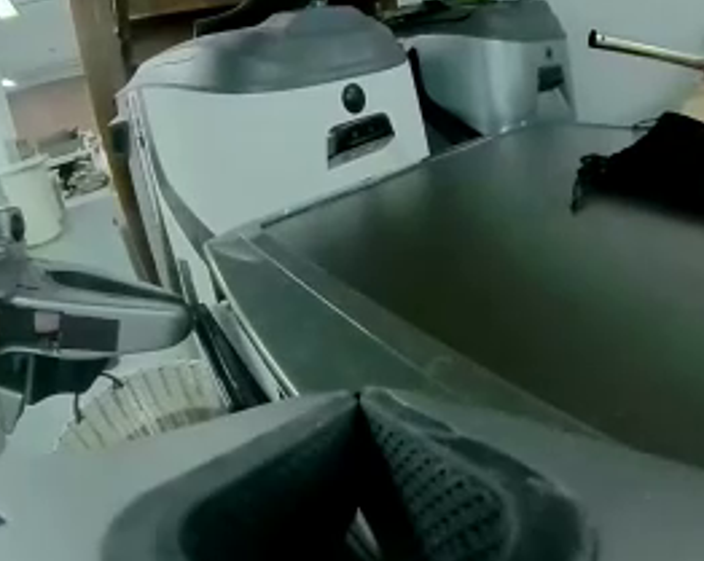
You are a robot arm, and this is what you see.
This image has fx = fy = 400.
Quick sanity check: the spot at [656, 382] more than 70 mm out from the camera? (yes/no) Yes
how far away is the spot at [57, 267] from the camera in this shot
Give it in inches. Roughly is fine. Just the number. 9
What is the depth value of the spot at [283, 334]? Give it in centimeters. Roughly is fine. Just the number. 22
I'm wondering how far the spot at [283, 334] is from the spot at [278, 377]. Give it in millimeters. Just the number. 29
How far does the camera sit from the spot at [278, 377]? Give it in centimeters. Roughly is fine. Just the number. 19
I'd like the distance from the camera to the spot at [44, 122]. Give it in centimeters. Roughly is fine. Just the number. 407
